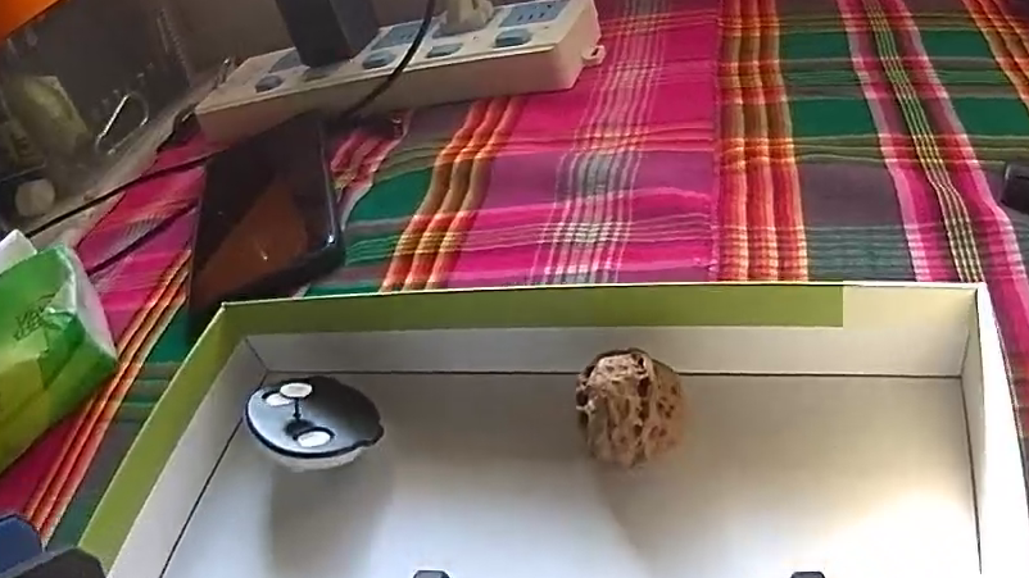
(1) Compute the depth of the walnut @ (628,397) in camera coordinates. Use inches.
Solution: The depth is 7.8 in.
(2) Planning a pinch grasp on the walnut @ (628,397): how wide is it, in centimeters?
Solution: Roughly 2.8 cm.
